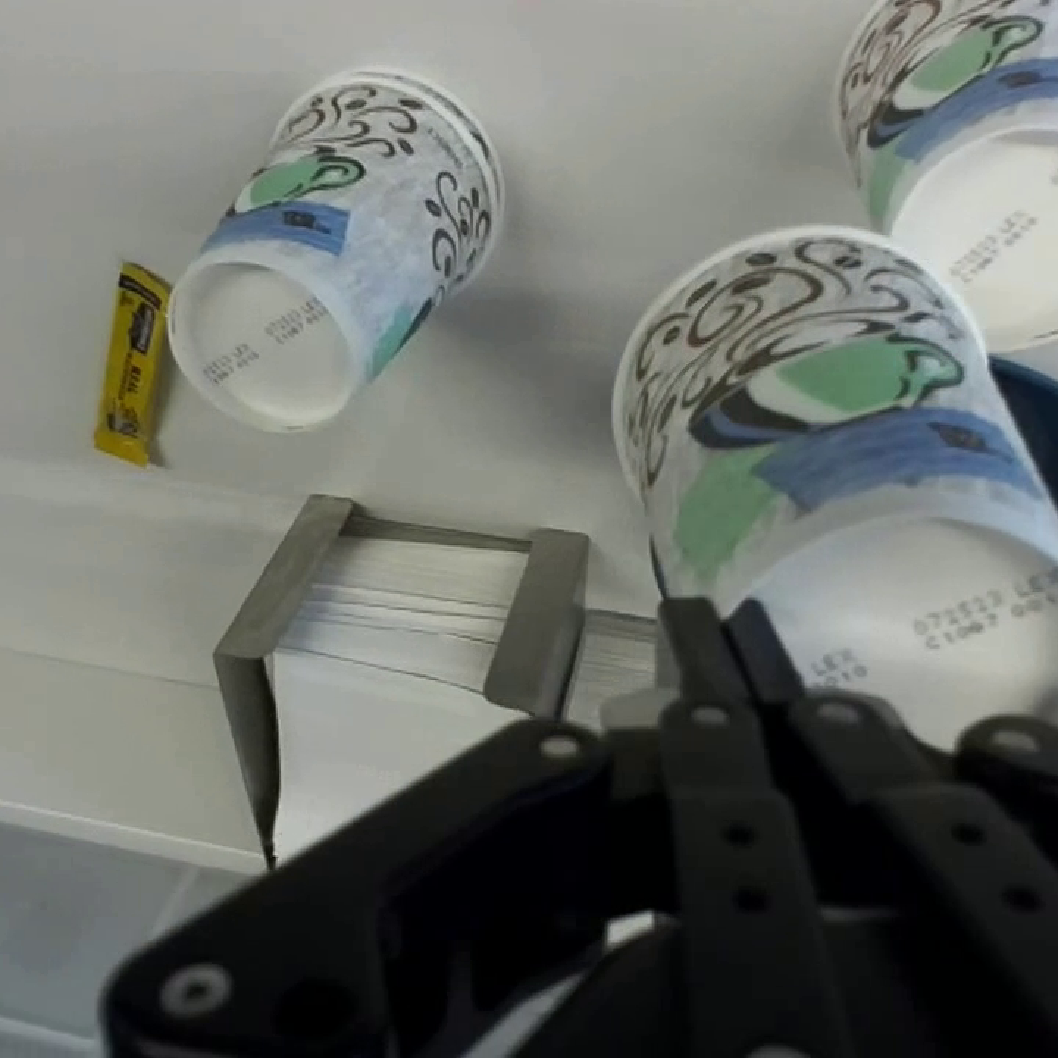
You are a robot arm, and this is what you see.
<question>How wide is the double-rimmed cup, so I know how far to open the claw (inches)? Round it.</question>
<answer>3 inches</answer>
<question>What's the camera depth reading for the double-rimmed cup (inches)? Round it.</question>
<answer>13 inches</answer>
